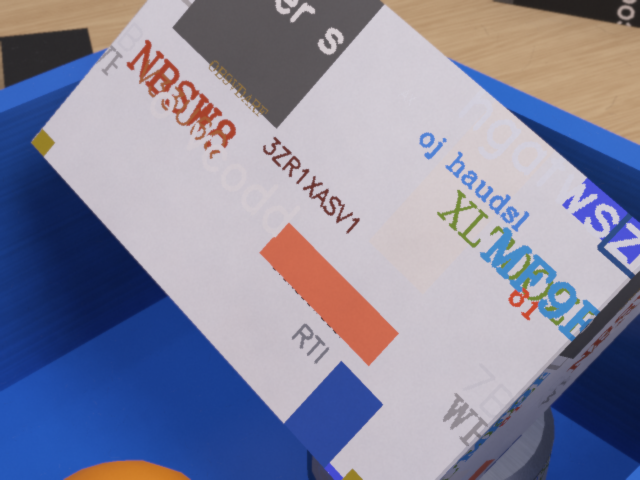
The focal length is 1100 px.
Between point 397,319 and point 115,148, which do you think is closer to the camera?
point 397,319

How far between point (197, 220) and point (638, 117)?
0.36 m

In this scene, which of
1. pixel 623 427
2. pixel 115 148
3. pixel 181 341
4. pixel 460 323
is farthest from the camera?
pixel 181 341

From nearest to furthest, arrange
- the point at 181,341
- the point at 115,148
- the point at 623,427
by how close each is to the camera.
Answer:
the point at 115,148 → the point at 623,427 → the point at 181,341

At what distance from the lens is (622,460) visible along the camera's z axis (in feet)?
1.34

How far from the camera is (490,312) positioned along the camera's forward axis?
0.29 meters

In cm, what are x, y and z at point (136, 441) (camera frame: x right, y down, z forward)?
(-6.8, 7.5, 41.0)

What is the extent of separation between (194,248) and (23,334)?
0.13 metres

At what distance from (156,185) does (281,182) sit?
41 millimetres

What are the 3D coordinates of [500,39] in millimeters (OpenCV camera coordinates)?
(111, -123, 677)

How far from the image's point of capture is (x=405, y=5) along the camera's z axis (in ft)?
2.34

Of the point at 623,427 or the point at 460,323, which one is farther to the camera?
the point at 623,427

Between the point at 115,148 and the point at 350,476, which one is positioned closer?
the point at 350,476

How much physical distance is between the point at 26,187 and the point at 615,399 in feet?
0.74

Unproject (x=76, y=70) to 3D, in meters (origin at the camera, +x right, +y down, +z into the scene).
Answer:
(-0.087, -0.060, 0.394)

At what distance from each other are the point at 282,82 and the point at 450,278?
7.6 centimetres

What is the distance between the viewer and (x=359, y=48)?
311 mm

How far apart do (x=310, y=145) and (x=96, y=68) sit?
7.8 centimetres

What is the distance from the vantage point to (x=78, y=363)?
44.3cm

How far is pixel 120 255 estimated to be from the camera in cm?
44.4

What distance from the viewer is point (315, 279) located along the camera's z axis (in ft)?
1.01

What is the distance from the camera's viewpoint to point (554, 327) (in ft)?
0.92

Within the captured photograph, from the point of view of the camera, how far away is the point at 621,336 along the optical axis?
385mm
